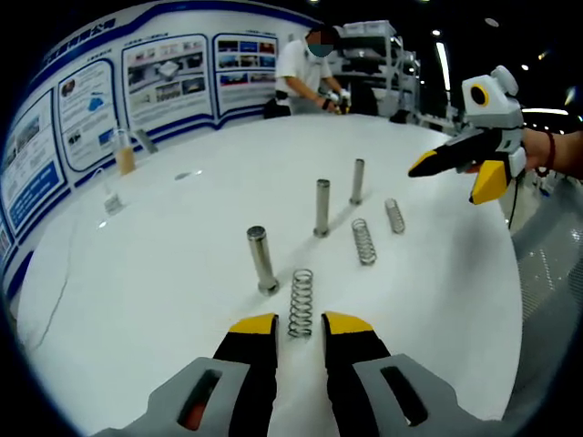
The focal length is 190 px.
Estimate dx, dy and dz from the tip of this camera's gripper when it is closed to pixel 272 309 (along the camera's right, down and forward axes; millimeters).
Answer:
(-21, 5, 16)

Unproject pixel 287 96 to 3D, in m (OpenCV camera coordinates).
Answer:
(-0.066, -0.968, 1.241)

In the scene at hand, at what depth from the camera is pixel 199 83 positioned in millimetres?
1470

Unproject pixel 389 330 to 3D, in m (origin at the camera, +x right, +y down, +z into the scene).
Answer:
(0.066, 0.076, 0.109)

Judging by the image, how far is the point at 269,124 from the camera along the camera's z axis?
905 millimetres

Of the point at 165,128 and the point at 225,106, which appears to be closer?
the point at 165,128

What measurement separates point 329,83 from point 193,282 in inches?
66.83

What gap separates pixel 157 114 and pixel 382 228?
2149 mm

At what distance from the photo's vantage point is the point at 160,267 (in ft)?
0.53

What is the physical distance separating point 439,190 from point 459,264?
0.19 meters

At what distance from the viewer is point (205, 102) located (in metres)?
1.65

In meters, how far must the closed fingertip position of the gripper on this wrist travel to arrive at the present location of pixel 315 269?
0.05

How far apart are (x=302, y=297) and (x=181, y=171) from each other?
0.42 metres

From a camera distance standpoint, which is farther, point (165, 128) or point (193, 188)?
point (165, 128)

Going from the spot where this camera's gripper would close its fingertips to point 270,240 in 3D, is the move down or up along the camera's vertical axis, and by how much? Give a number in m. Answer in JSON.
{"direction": "up", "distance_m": 0.041}

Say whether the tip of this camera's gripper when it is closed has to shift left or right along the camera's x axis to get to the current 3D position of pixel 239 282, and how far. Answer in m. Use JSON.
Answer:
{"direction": "left", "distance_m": 0.051}

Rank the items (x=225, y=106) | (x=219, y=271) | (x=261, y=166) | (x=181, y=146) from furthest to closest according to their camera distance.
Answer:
(x=225, y=106), (x=181, y=146), (x=261, y=166), (x=219, y=271)

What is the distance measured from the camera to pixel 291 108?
1.26m

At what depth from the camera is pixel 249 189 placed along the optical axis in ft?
0.93

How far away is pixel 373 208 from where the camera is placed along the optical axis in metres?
0.23

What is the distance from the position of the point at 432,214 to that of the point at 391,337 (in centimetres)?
18.8

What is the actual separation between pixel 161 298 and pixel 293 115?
4.756 feet

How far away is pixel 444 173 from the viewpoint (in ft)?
1.13

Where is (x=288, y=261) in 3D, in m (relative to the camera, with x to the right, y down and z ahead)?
(-0.007, 0.034, 0.169)

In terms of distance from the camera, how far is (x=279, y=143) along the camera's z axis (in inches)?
20.45

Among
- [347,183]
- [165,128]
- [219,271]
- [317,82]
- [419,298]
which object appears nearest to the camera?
[419,298]

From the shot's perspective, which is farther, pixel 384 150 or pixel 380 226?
pixel 384 150
